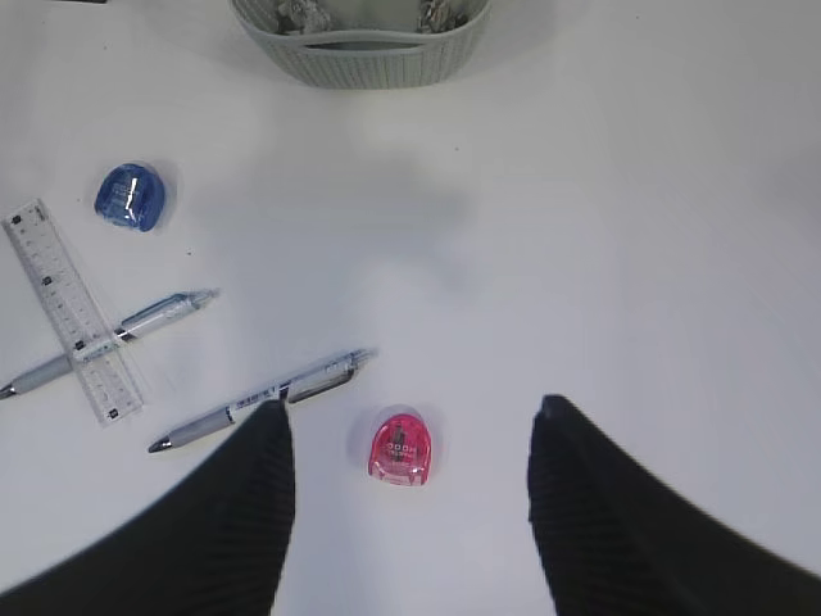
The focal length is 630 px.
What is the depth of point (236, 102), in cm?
42.9
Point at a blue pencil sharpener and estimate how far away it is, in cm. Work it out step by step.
Location: (130, 199)
Edge pixels: (118, 225), (147, 167)
Apparent size = √((147 − 118)² + (225 − 167)²) = 65 px
Physical size ≈ 4.2 cm
Distance = focal length × physical size ÷ apparent size = 630 × 4.2 ÷ 65 = 40.7 cm
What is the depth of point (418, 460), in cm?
37.8
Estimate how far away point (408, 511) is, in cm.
39.0
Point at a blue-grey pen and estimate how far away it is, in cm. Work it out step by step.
Location: (331, 372)
Edge pixels: (153, 443), (370, 358)
Apparent size = √((370 − 153)² + (443 − 358)²) = 233 px
Physical size ≈ 14.2 cm
Distance = focal length × physical size ÷ apparent size = 630 × 14.2 ÷ 233 = 38.4 cm
